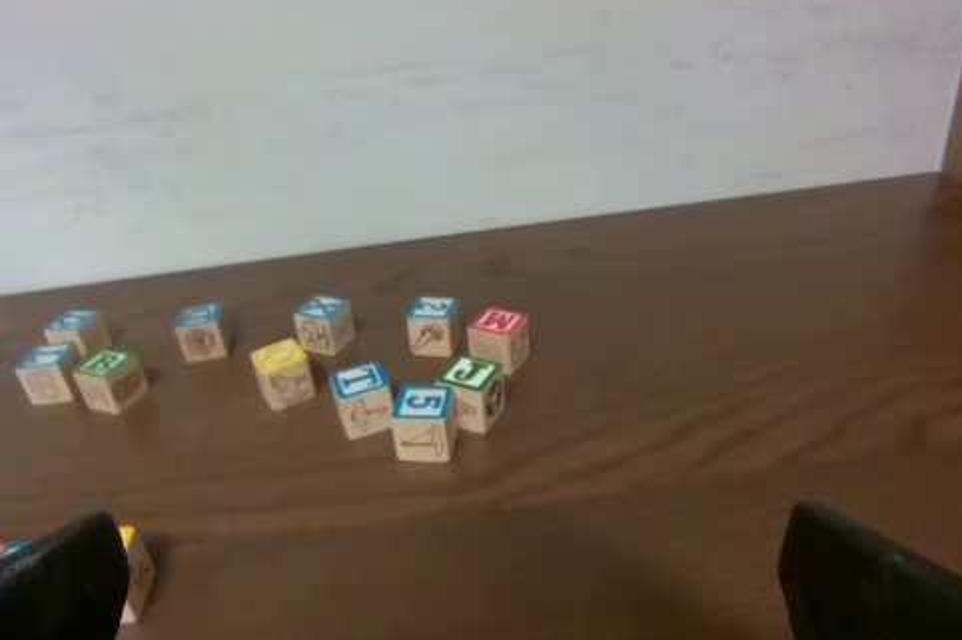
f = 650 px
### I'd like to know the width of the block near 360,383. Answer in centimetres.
3 cm

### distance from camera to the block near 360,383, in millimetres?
371 mm

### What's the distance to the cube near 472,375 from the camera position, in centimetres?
37 cm

